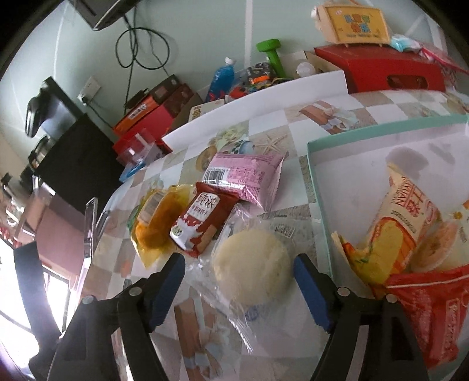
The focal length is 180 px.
Estimate how far the pale round bun at (251, 263) lies from the blue bottle at (223, 78) in the physical scene. A rough figure will do.
53 cm

To pick up the pale round bun at (251, 263), how wide is it across? A rough figure will do.
5 cm

Which lies at a shorter distance from the camera: the blue bottle or the pink packet?
The pink packet

Work out how far the pale round bun at (251, 263) is from the camera's viewpoint. A rough figure will do.
12 cm

